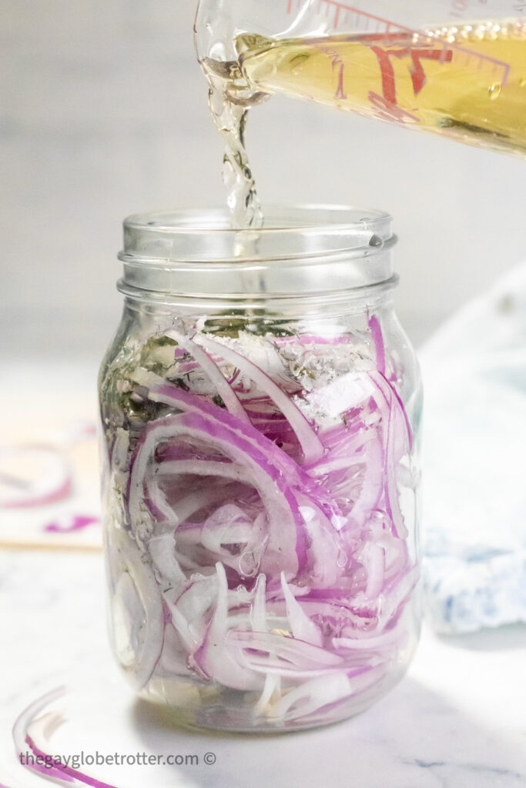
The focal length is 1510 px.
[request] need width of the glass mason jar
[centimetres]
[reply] 7.7cm.
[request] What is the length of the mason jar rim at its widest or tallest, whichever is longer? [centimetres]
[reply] 6.9cm.
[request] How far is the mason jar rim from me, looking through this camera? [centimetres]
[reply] 38.1cm.
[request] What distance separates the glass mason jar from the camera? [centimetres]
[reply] 36.0cm.
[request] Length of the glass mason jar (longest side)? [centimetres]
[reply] 12.7cm.
